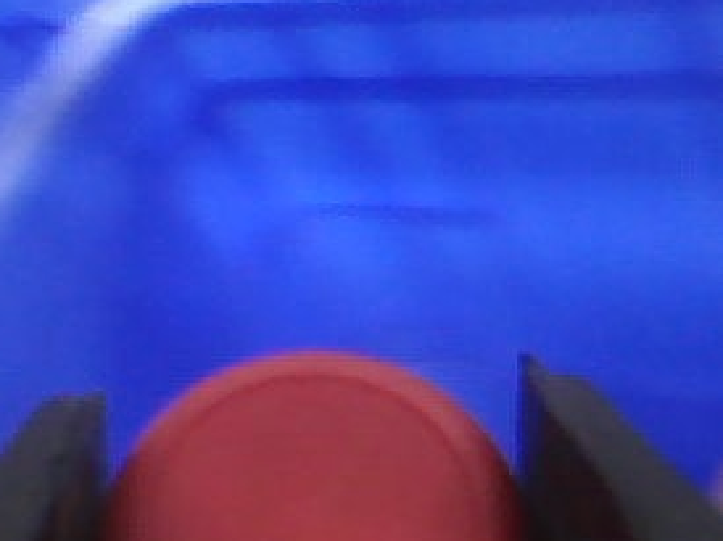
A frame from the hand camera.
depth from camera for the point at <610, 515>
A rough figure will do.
Close to 9 centimeters.
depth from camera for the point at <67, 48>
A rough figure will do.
Close to 29 centimeters.
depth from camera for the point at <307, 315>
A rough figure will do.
Close to 36 centimeters.
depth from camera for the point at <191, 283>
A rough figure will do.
Close to 32 centimeters.
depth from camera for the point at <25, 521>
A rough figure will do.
Close to 9 centimeters.
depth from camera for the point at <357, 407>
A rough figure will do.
Close to 12 centimeters.
